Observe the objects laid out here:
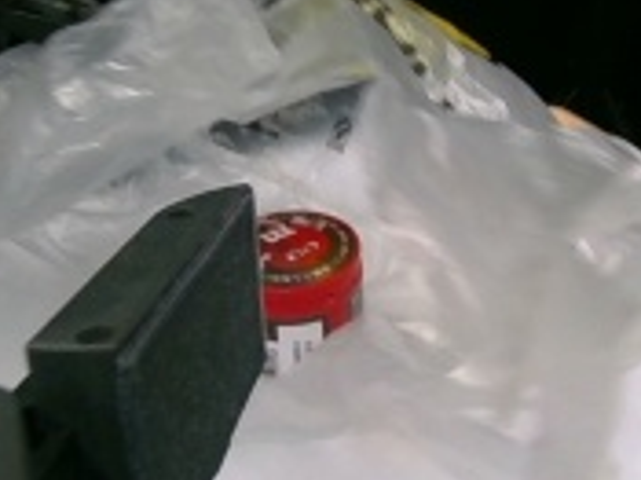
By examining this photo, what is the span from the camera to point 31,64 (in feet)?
1.18

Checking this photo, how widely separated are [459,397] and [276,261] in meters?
0.11

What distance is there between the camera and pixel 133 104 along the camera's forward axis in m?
0.35

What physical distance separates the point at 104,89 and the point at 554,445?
10.03 inches

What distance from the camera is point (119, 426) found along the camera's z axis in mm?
70

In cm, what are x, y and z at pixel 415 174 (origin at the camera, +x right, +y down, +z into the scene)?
(4.8, -3.3, 39.1)

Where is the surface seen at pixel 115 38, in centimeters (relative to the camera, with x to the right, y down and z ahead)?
(-8.6, -8.6, 35.4)

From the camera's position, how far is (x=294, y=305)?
0.37m

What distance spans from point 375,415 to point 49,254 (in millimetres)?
162

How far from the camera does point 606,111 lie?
58.35 inches

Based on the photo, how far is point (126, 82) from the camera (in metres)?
0.35

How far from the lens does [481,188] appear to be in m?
0.38

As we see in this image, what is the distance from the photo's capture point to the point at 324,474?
36.5 centimetres

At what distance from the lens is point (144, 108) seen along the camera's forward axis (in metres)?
0.35

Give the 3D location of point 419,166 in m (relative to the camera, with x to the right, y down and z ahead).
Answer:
(0.049, -0.036, 0.390)

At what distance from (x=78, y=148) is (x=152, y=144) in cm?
2.9

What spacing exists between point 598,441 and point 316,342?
14.3 centimetres

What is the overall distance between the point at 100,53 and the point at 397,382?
205 millimetres
